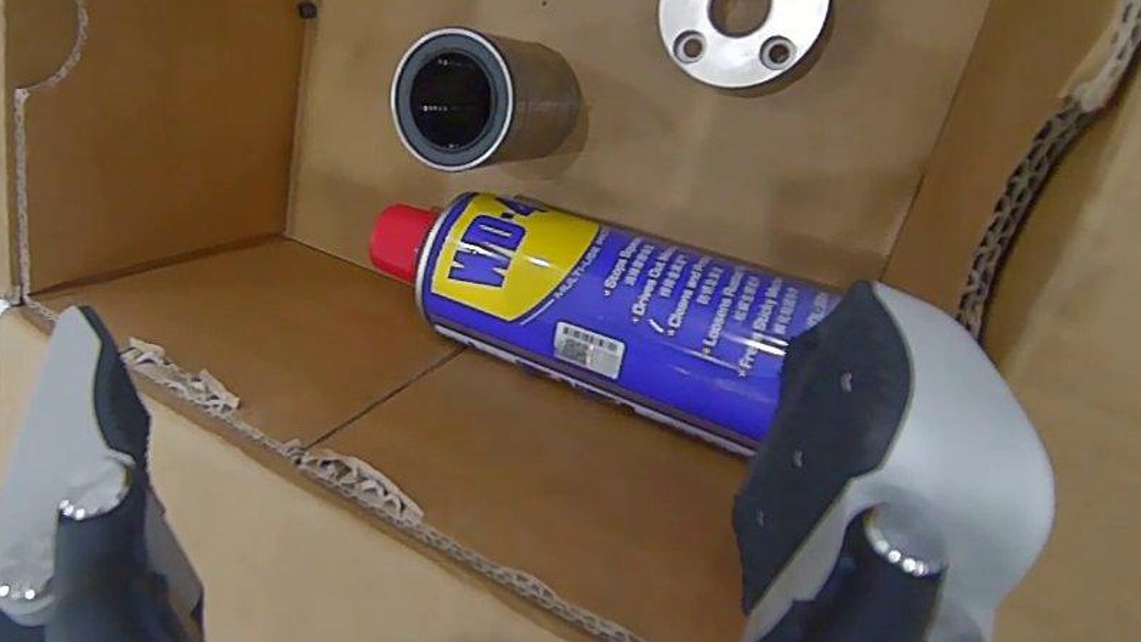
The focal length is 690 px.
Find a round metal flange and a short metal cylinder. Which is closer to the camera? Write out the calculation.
Round metal flange: at (745, 5), depth: about 25.2 cm
Short metal cylinder: at (470, 99), depth: about 28.0 cm
Compare the depths: 25.2 < 28.0
Closer: round metal flange
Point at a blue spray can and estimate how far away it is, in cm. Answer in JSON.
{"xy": [667, 331], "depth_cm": 23.7}
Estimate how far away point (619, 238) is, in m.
0.264
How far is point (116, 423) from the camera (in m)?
0.097
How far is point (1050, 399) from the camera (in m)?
0.106
